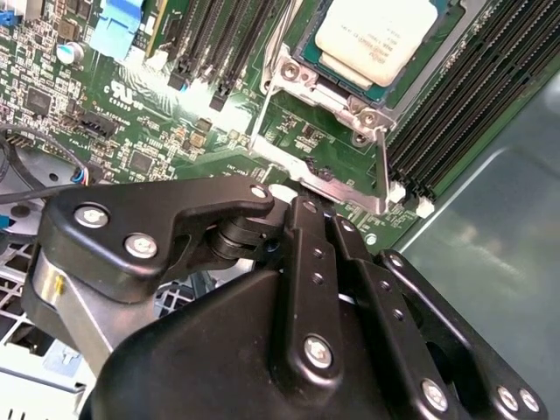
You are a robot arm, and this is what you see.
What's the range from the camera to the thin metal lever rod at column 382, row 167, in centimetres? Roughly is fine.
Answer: 19 cm
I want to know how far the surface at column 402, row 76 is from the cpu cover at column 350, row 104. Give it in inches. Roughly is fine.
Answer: 1 in
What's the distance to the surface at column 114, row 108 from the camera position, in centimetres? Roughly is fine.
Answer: 18 cm
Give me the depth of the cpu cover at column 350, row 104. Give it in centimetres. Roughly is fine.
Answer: 17 cm
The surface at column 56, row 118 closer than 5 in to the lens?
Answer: No
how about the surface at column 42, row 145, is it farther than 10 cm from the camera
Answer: Yes
